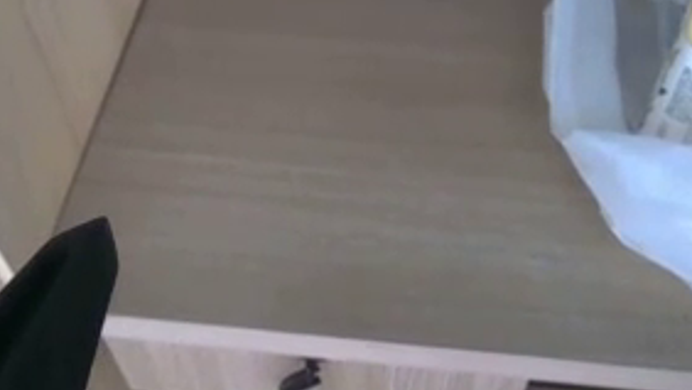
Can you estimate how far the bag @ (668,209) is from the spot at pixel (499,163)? roughly 5.7 inches
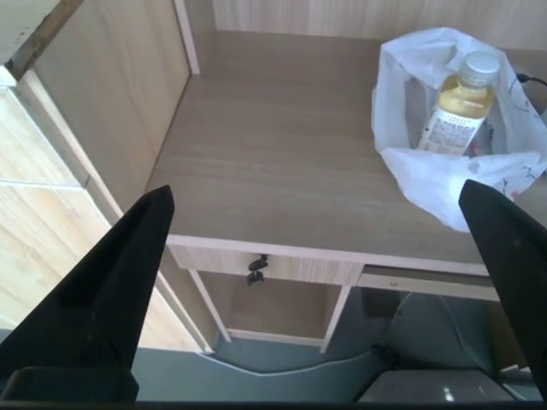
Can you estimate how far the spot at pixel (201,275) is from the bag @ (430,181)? roughly 17.8 inches
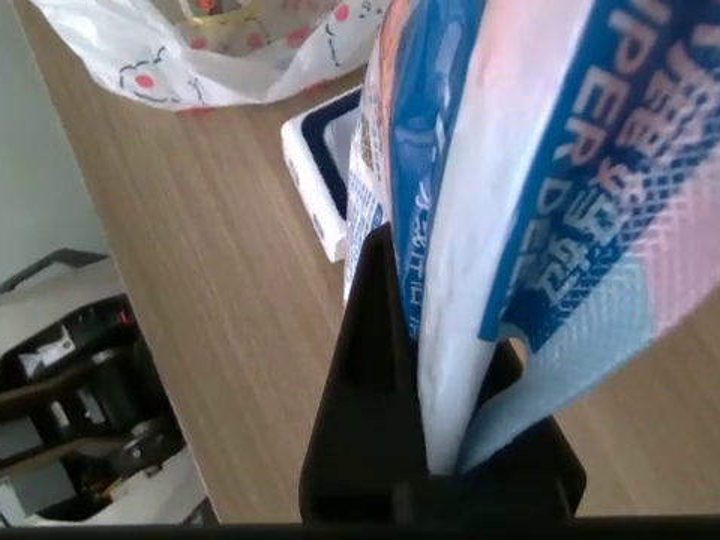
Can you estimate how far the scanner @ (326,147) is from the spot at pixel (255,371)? roughly 6.5 inches
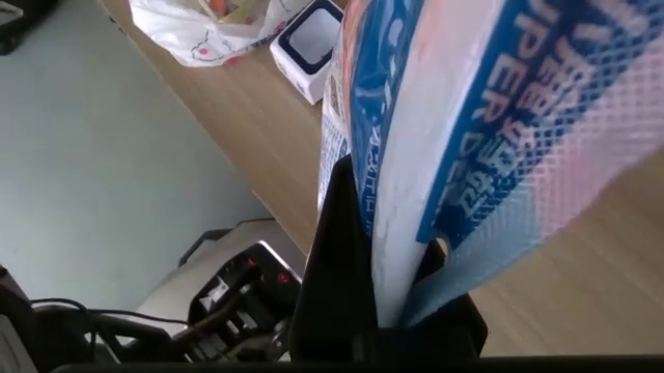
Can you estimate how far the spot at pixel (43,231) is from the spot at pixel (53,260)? roughly 5.8 inches
